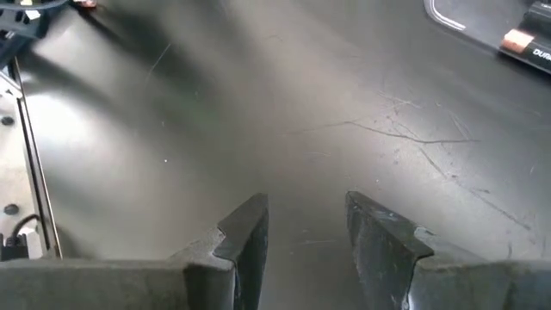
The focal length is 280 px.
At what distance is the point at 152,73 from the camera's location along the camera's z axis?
313 mm

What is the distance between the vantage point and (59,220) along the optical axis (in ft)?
0.980

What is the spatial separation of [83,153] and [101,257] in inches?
4.95

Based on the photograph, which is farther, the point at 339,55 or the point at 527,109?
the point at 339,55

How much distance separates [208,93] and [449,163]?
8.25 inches

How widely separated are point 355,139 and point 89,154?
28.9cm

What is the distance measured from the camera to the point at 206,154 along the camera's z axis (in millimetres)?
249

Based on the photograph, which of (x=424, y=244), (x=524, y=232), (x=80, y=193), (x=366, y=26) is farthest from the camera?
(x=80, y=193)

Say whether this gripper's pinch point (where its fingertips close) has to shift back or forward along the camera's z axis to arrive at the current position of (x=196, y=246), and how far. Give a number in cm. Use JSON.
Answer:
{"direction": "back", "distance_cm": 4.3}

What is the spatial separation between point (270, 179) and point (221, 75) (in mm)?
121

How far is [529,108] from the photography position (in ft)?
0.546

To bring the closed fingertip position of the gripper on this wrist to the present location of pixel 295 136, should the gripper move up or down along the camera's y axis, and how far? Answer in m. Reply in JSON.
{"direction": "up", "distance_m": 0.034}

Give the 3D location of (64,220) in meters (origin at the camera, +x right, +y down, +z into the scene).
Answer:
(-0.227, 0.068, 0.296)

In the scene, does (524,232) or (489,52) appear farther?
(489,52)

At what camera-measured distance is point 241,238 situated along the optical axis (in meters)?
0.070

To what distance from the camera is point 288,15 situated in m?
0.263

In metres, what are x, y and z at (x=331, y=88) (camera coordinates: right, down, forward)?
(0.044, -0.054, 0.222)

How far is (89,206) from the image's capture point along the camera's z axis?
28.7 centimetres

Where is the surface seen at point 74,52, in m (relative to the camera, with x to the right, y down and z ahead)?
(-0.288, -0.150, 0.395)

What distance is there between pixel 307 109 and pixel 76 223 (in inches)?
10.37

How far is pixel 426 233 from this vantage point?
70 millimetres

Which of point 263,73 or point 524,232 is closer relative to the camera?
point 524,232

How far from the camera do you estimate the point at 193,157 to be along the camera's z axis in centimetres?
25.4

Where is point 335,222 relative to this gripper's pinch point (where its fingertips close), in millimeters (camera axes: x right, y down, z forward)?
(29, 26, 80)

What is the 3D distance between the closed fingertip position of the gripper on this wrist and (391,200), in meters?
0.096

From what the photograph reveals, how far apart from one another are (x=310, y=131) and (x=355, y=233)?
13.2 cm

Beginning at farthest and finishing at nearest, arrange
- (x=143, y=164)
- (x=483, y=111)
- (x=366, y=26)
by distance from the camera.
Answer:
1. (x=143, y=164)
2. (x=366, y=26)
3. (x=483, y=111)
